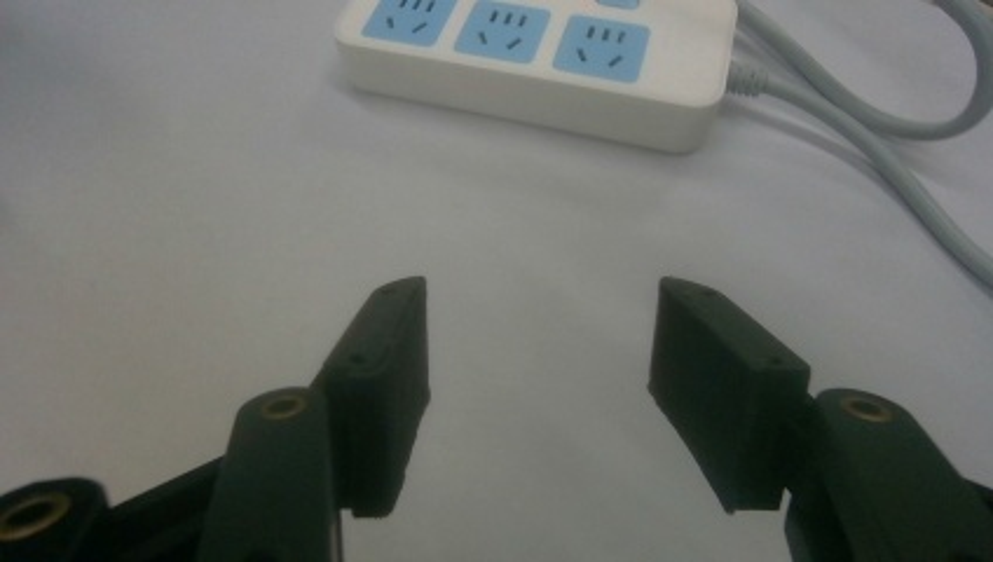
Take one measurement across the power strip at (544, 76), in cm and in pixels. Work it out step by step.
Actual size ≈ 16.2 cm
Opposite edges: (347, 76), (724, 76)
Size in pixels = 724 - 347 = 377 px
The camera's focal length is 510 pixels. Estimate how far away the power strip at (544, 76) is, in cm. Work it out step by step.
Distance from the camera = focal length * actual size / size in pixels = 510 * 16.2 / 377 = 21.9 cm
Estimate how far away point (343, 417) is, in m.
0.070
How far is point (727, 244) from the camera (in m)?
0.200
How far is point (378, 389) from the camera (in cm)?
7.0
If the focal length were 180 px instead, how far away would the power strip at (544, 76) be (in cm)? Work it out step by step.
Distance from the camera = focal length * actual size / size in pixels = 180 * 16.2 / 377 = 7.7 cm
